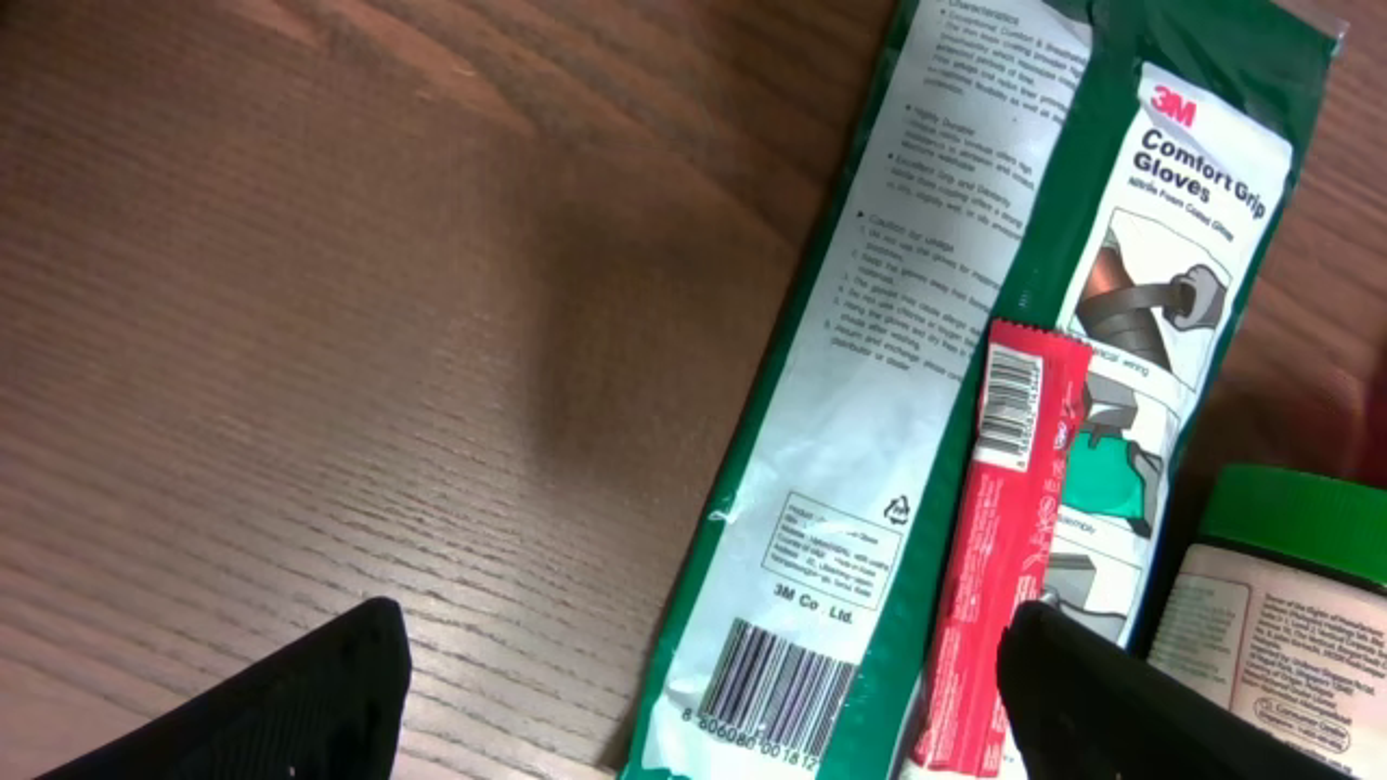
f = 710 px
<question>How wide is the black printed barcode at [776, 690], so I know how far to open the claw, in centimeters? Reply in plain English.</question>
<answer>That'd be about 3.6 centimeters.</answer>
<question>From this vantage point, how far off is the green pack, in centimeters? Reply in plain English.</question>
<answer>I'd estimate 20.0 centimeters.</answer>
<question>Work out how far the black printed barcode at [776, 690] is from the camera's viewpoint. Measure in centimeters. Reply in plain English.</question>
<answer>That's 19.2 centimeters.</answer>
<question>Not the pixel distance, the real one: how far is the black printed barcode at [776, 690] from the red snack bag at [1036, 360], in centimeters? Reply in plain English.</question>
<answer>About 11.6 centimeters, straight-line.</answer>
